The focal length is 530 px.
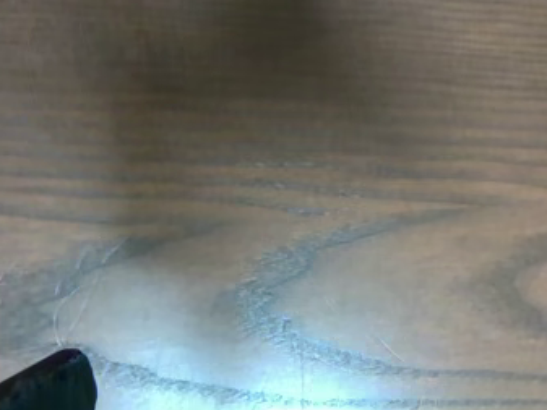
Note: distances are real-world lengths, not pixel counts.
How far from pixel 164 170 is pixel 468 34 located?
0.481 feet

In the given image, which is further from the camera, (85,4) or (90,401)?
(85,4)

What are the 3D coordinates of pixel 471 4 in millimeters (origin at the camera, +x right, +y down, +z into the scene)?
(91, -92, 229)

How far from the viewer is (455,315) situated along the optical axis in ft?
0.750

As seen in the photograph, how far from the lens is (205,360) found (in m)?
0.222

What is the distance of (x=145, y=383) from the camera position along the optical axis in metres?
0.220

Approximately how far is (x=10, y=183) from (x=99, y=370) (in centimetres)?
8.0

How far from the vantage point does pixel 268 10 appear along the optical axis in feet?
0.731

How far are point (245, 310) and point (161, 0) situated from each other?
0.432 feet

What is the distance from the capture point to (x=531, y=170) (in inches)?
9.10

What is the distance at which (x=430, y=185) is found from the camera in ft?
0.748

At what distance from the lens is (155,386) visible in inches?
8.67

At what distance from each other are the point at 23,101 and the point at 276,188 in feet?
0.341

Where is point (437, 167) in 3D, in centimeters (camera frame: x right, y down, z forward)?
(7.3, -1.7, 22.8)

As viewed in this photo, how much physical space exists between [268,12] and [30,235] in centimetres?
13.1

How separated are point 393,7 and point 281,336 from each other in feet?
0.496

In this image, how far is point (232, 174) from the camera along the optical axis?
0.222m

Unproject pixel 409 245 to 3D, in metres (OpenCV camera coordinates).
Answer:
(0.060, 0.018, 0.227)

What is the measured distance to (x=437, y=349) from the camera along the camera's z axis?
22.8cm

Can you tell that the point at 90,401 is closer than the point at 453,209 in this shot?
Yes
